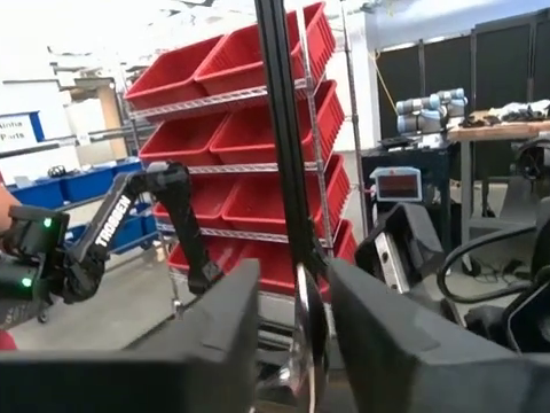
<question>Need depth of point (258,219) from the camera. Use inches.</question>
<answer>roughly 72.8 inches</answer>
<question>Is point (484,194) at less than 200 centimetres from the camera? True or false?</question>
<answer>false</answer>
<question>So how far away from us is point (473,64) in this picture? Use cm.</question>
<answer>roughly 426.7 centimetres</answer>
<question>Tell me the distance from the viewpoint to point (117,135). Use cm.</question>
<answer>roughly 338.9 centimetres</answer>
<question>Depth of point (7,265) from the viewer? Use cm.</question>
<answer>roughly 43.8 centimetres</answer>
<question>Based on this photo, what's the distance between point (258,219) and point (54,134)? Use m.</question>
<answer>roughly 1.973 metres</answer>
